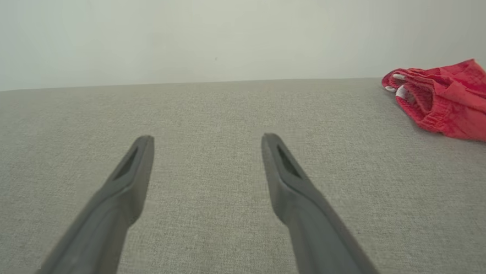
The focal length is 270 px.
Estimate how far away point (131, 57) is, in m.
0.64
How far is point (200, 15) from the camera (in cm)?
56.8
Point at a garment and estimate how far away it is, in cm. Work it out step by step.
Position in the image: (457, 101)
Opposite edges: (471, 139), (485, 71)
Apparent span = sqrt((485 - 471)^2 + (139 - 71)^2) = 69 px
Physical span ≈ 6.9 cm
Distance = focal length * physical span / apparent span = 270 * 6.9 / 69 = 27.0 cm
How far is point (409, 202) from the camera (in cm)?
21.4
